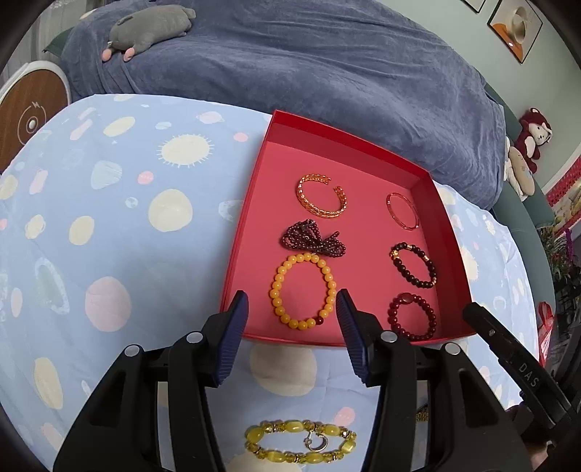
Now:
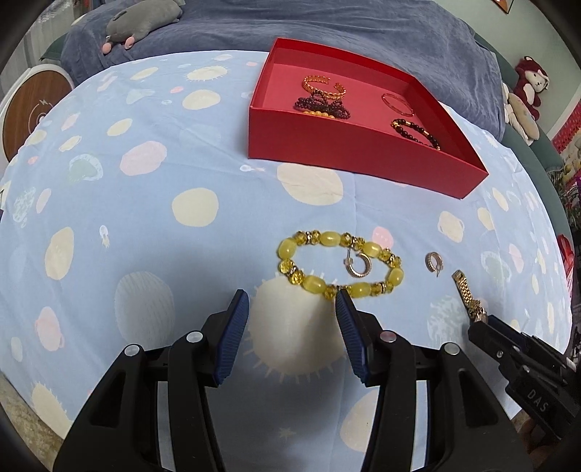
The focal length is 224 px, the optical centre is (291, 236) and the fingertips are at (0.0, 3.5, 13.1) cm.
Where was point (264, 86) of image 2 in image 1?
[250, 198]
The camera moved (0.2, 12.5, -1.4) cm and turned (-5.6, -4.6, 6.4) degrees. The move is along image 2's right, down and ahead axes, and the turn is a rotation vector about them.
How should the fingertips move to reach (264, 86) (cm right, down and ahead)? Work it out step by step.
Same point in image 1: (250, 198)
Lens distortion: too large to triangulate
Depth by eye ≈ 20.3 cm
Right of the camera ≈ -2.8 cm
Down from the camera ≈ -16.3 cm
Offset = (right, down, depth) - fingertips = (-2.8, -16.3, 20.3) - (0.0, 3.5, 13.1) = (-2.8, -19.8, 7.2) cm
Is that point where the fingertips would close? no
